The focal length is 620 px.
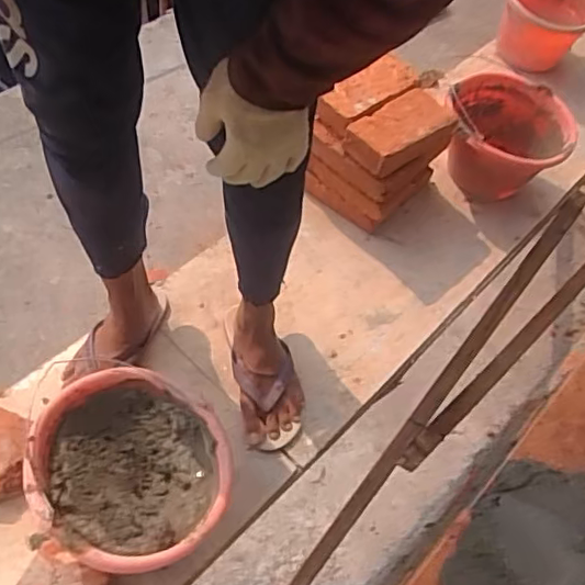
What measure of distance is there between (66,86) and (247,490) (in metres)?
0.595

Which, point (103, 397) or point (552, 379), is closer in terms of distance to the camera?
point (103, 397)

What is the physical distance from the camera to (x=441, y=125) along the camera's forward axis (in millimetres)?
1073

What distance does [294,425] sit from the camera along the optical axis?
94.8 cm

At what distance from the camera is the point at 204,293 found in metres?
1.086

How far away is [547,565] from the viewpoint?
422 mm

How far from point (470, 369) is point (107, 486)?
0.921 metres

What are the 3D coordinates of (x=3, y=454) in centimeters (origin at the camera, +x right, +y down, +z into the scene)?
(-39.5, 22.2, 85.1)

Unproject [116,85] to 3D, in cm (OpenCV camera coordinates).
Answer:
(-19.0, -22.4, 65.9)

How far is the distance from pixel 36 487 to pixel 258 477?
32.2cm

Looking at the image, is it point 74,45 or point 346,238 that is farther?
point 346,238

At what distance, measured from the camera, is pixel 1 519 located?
84.9 cm

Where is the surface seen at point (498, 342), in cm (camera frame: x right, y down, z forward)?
(48.1, 11.7, 145.3)

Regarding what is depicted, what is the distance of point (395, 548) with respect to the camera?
2013mm

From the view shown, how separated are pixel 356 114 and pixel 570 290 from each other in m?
0.910

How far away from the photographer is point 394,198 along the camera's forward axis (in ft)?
3.592

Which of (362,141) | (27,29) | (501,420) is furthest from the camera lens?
(501,420)

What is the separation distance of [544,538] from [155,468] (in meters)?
0.539

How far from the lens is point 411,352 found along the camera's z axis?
105.9cm

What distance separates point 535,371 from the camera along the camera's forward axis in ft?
7.942

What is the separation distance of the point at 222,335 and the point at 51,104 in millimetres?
509

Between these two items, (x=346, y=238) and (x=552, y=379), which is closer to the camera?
(x=346, y=238)

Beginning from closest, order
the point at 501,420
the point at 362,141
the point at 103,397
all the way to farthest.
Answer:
the point at 103,397, the point at 362,141, the point at 501,420
